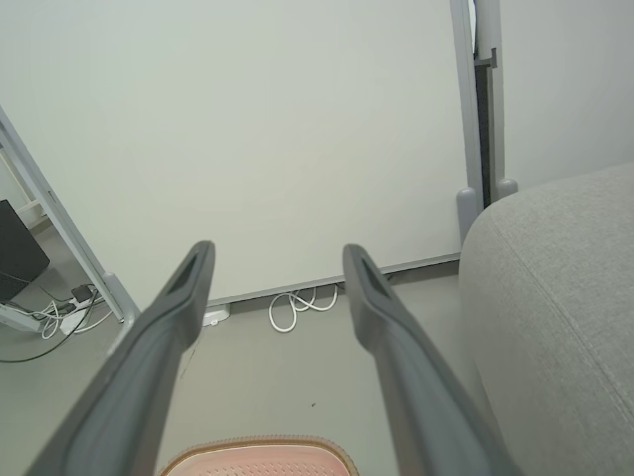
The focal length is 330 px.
How far away from the viewer does pixel (474, 148) sit (cm)? Number only.

69

Tell me the distance from the camera to pixel (333, 282). [cm] Number only.

87

which one closer to camera, pixel (113, 37) or pixel (16, 288)?

pixel (113, 37)

